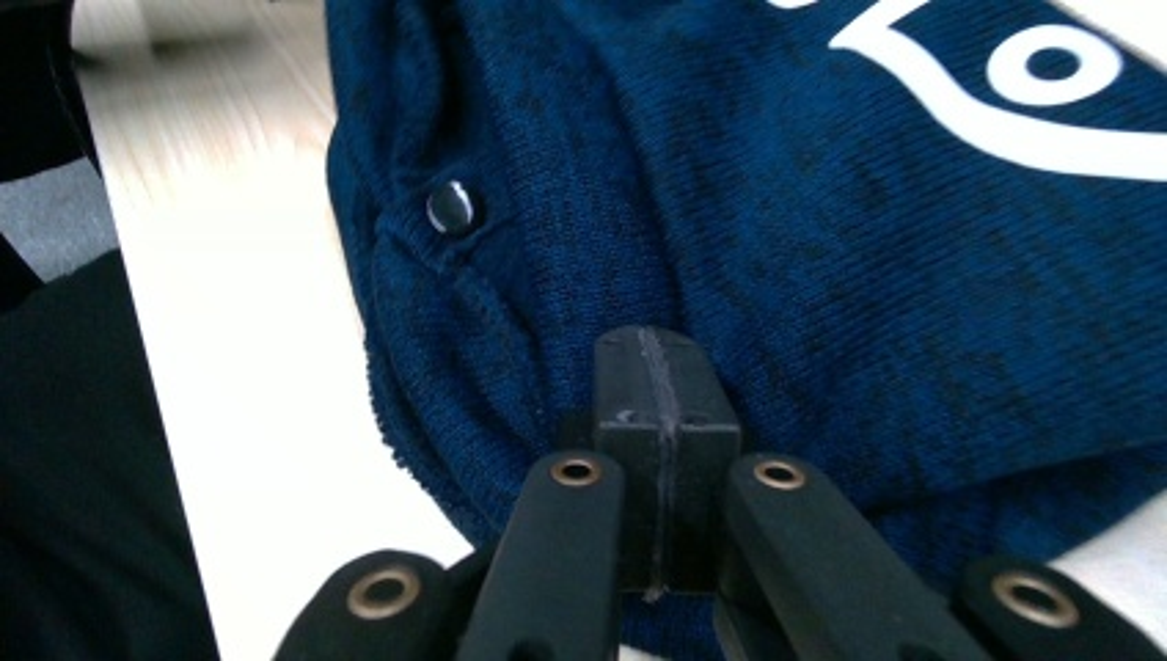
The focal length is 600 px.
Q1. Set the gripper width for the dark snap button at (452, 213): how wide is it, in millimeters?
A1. 13

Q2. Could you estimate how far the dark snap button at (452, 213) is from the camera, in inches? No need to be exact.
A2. 7

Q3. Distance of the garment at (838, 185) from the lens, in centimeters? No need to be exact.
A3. 15

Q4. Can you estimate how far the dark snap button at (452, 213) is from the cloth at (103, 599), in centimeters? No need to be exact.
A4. 21

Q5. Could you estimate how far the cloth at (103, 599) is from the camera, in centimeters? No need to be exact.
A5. 23

